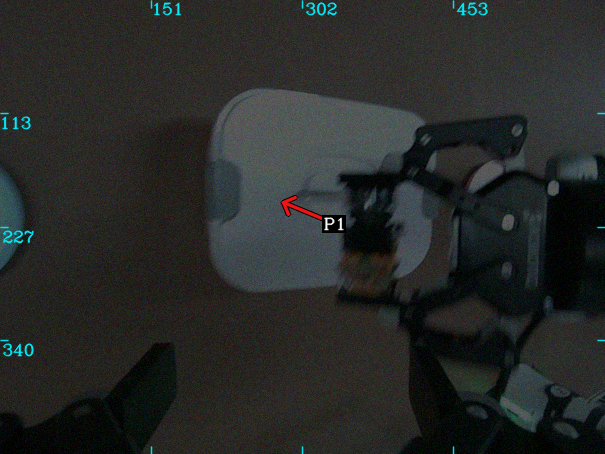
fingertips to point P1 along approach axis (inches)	12.4
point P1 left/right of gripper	left
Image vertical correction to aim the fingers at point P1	up
